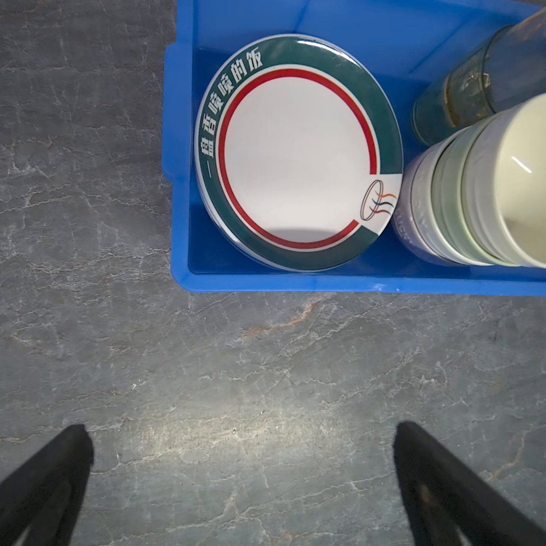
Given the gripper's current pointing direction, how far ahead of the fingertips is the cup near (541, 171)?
19.5 cm.
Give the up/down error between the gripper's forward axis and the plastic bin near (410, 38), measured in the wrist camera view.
14.1 cm up.
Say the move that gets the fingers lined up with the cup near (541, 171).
25.5 cm to the right, then 4.1 cm up.
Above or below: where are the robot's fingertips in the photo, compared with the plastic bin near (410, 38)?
Below.
